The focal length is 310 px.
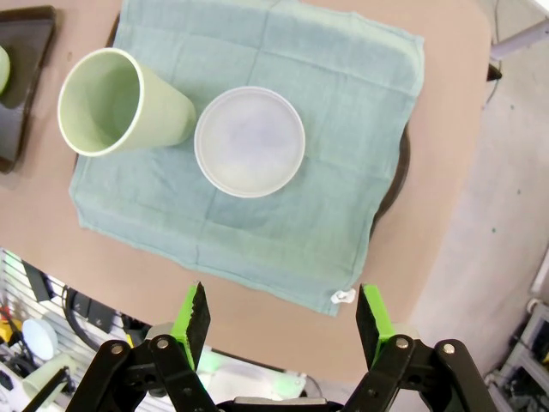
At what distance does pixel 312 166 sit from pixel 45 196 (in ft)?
1.347

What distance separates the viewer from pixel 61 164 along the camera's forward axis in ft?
1.275

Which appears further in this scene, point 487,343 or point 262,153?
point 487,343

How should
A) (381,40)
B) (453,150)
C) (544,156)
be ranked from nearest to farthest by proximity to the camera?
(381,40) → (453,150) → (544,156)

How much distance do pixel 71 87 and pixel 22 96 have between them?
0.308 m

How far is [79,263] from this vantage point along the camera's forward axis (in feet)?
1.359

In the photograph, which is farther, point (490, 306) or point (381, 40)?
point (490, 306)

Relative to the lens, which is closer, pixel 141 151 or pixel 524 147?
pixel 141 151

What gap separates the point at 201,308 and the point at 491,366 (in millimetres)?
2014

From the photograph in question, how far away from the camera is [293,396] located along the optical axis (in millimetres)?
577

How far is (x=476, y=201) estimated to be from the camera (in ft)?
4.087

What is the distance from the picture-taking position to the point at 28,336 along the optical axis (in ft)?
1.868

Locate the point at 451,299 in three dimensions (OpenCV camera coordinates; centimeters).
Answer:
(86.1, 42.4, 133.1)

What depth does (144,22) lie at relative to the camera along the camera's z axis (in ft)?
1.083

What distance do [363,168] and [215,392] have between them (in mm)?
480

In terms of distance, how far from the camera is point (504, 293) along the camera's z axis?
4.288 ft

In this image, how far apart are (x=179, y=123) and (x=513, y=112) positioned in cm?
156.5

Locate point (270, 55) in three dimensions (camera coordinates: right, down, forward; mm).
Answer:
(-6, -185, 336)

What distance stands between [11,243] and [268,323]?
1.586ft

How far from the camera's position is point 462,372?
8.0 cm

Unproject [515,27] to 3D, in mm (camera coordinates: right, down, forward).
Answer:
(1217, -936, 1035)

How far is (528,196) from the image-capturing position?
1215mm

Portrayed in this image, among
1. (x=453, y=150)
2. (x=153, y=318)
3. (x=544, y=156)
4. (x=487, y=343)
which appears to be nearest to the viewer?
(x=453, y=150)
